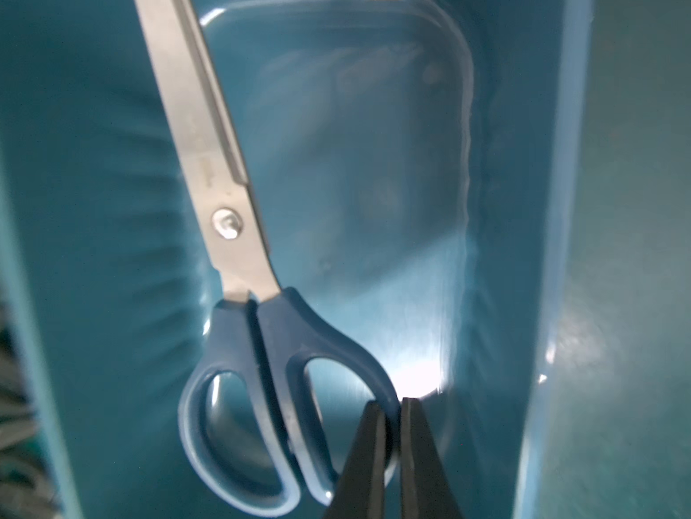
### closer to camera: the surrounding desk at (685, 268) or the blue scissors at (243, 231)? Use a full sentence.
In the comparison between the surrounding desk at (685, 268) and the blue scissors at (243, 231), the closer to the camera is the blue scissors.

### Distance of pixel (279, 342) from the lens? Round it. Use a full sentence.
Relative to the camera, pixel (279, 342) sits at a depth of 9 cm.

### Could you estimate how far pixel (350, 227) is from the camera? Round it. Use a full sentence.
The estimated depth of pixel (350, 227) from the camera is 14 cm.

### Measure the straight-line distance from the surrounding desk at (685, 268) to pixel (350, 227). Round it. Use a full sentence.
The 3D distance between the surrounding desk at (685, 268) and pixel (350, 227) comes to 15 cm.

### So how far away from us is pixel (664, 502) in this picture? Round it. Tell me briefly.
The picture puts pixel (664, 502) at a depth of 14 cm.

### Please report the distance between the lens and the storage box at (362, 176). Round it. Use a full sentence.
The z-distance from the camera to the storage box at (362, 176) is 14 cm.

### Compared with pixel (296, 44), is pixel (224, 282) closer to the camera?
yes

